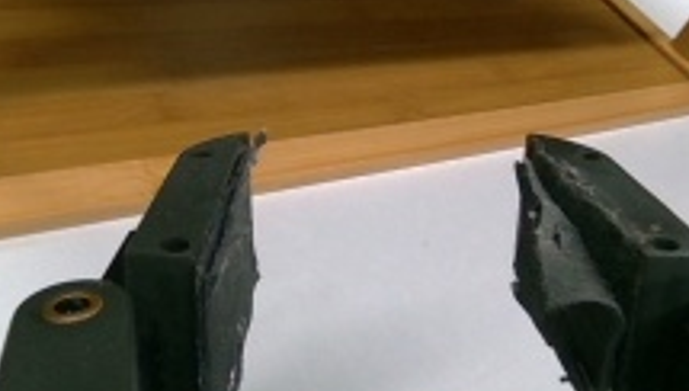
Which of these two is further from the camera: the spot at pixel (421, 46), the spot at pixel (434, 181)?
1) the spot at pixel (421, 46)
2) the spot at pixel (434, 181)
1) the spot at pixel (421, 46)

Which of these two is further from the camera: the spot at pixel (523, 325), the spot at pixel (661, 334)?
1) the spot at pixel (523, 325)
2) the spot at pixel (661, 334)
1) the spot at pixel (523, 325)

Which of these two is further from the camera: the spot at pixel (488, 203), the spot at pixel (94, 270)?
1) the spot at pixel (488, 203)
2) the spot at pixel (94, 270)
1) the spot at pixel (488, 203)

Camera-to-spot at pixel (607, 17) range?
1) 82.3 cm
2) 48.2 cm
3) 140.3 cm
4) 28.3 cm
2) 48.2 cm

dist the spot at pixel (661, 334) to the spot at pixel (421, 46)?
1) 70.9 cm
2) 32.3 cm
2) 32.3 cm

